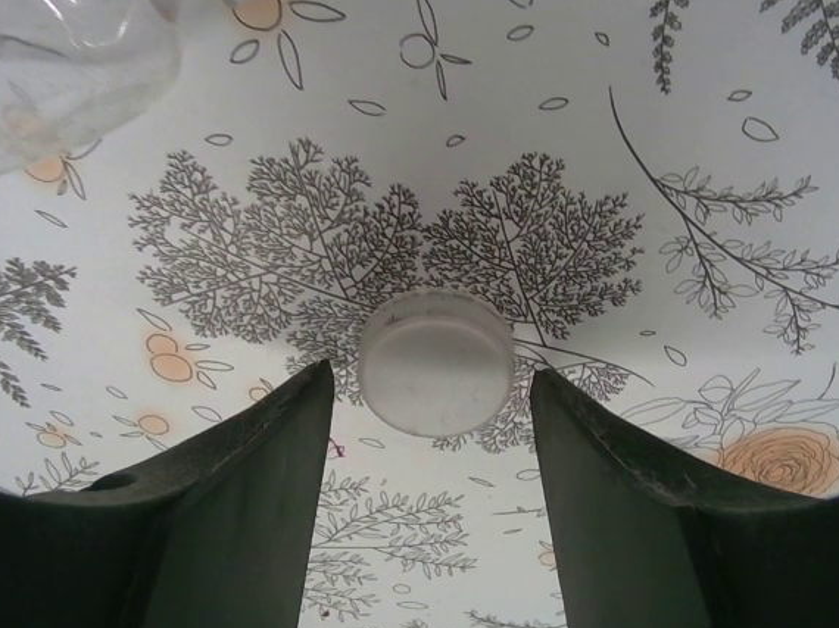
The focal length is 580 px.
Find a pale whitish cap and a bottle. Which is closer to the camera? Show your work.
Pale whitish cap: pixel (436, 349), depth ≈ 13.9 cm
Bottle: pixel (69, 31), depth ≈ 11.2 cm
Depths: 11.2 < 13.9
Closer: bottle
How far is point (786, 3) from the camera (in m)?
0.108
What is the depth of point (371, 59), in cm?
11.4
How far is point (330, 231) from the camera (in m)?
0.134
